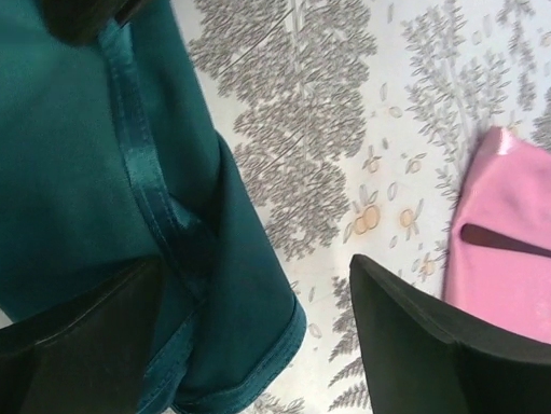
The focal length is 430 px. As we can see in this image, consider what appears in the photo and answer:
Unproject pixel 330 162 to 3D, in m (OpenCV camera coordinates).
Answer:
(0.025, -0.020, 0.192)

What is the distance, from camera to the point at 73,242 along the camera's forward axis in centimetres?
12.7

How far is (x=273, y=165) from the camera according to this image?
0.177 metres

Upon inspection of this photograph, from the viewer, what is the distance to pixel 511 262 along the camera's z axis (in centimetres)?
26.3

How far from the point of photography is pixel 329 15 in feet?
0.605

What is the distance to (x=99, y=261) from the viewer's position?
5.12 inches

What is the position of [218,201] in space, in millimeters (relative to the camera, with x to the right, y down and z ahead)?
(-20, -2, 149)

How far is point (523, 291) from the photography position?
0.271 m

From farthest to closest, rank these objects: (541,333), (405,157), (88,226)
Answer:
1. (541,333)
2. (405,157)
3. (88,226)

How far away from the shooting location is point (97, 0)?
10.8cm

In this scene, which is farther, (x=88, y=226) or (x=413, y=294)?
(x=88, y=226)

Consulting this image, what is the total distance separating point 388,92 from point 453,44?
5.3cm

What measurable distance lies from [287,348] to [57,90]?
11.5cm

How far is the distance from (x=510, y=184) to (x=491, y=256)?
0.043 m

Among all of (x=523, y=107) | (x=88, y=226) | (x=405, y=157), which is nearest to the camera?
(x=88, y=226)

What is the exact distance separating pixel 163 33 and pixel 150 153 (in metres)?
0.041

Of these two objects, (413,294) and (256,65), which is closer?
(413,294)

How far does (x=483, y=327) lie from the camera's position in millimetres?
86

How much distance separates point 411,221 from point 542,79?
13.8 cm

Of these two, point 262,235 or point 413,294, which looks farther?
point 262,235

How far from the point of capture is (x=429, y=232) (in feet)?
0.752

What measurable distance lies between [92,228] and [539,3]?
0.928 feet

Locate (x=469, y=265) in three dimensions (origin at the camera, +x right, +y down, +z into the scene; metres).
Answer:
(0.109, 0.033, 0.242)
